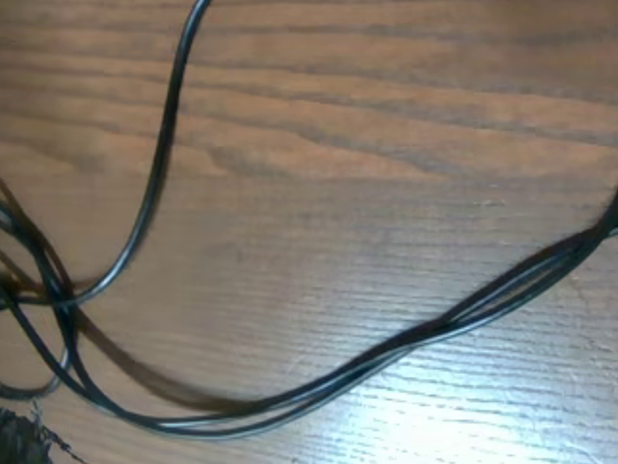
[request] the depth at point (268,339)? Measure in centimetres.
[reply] In camera coordinates, point (268,339) has a depth of 28.5 cm.
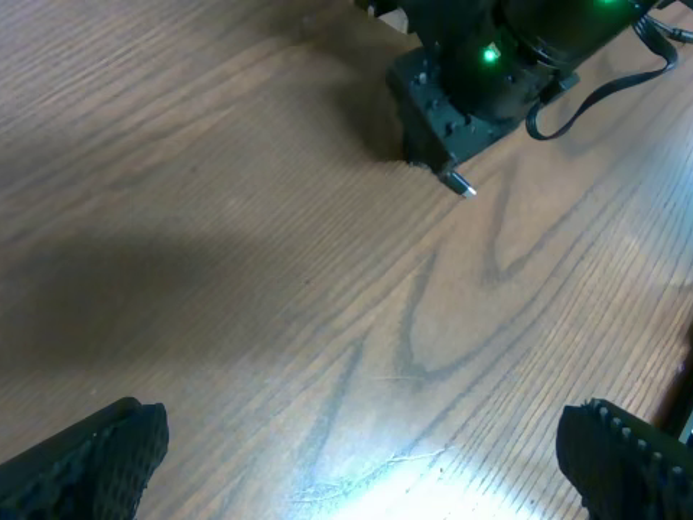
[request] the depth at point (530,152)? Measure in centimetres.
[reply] In camera coordinates, point (530,152) has a depth of 38.1 cm.
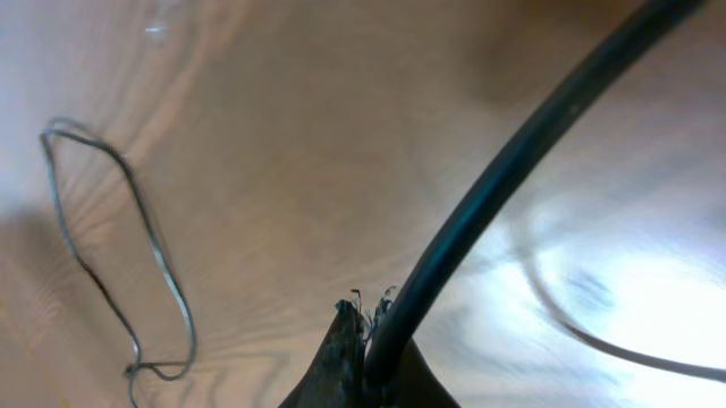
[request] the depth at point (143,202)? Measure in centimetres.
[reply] In camera coordinates, point (143,202) has a depth of 31.1 cm.
